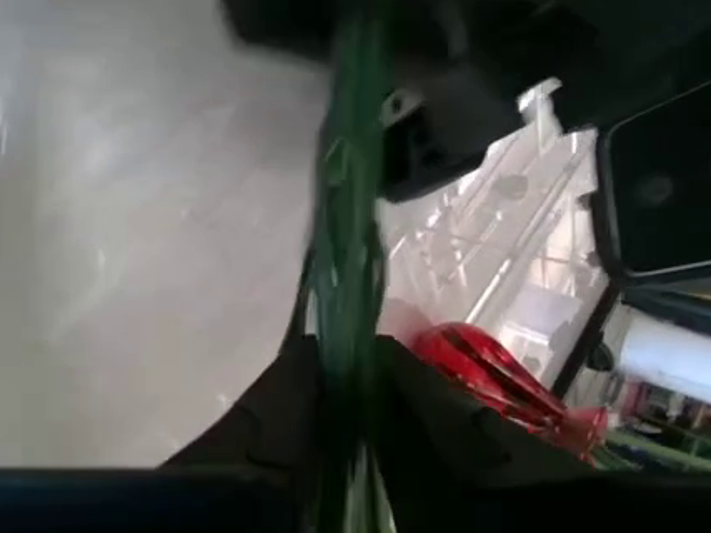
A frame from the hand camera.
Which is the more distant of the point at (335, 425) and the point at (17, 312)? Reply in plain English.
That would be the point at (17, 312).
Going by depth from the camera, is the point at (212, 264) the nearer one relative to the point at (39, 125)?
No
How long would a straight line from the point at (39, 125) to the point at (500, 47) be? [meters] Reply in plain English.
About 0.111 m apart.
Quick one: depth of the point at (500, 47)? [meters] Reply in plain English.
Looks like 0.119 m.
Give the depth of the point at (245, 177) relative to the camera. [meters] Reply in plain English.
About 0.190 m from the camera.
